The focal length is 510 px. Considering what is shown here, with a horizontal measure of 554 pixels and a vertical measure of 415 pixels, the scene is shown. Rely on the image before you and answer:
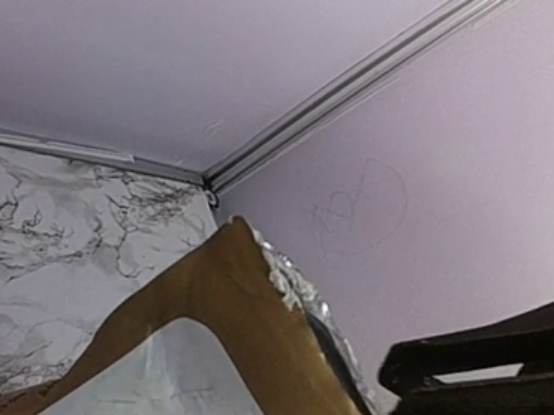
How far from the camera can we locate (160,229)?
0.603 metres

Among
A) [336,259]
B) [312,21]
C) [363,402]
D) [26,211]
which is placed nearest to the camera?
[363,402]

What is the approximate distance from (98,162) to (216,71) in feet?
0.580

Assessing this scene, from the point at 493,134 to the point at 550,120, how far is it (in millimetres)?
78

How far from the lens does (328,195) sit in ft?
2.324

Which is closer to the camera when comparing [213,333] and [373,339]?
[213,333]

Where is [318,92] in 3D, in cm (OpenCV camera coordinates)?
(5.9, -16.3, 70.2)

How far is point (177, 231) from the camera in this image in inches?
24.83

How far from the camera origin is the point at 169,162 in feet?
2.323

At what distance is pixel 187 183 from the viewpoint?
714 mm

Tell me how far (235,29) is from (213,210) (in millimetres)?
309

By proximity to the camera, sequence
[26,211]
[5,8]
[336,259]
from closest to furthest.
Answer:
[5,8] < [26,211] < [336,259]

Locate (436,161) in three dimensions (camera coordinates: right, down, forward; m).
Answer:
(0.209, -0.061, 0.640)

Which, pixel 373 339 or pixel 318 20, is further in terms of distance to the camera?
pixel 373 339

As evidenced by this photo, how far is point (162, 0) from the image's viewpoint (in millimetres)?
442

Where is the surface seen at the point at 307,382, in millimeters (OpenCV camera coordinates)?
(8, 44, 122)

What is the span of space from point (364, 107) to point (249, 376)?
0.611 meters

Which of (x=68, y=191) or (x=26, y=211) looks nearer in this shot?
(x=26, y=211)

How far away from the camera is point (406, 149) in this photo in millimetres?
662

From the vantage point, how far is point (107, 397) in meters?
0.132

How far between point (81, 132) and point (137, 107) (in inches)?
2.84

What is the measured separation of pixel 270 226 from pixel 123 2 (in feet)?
1.352

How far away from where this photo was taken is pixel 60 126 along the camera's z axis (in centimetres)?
53.1
